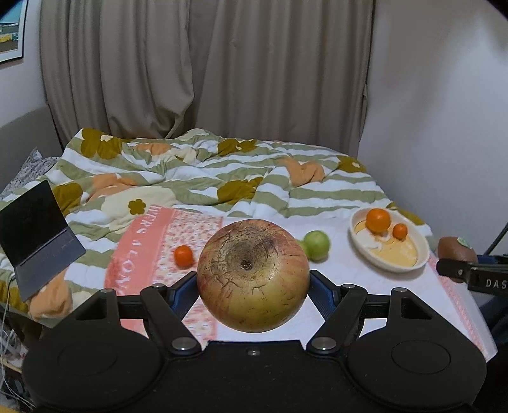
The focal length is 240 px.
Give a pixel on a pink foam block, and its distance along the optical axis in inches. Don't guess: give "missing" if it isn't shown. missing
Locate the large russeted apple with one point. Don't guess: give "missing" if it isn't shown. column 252, row 276
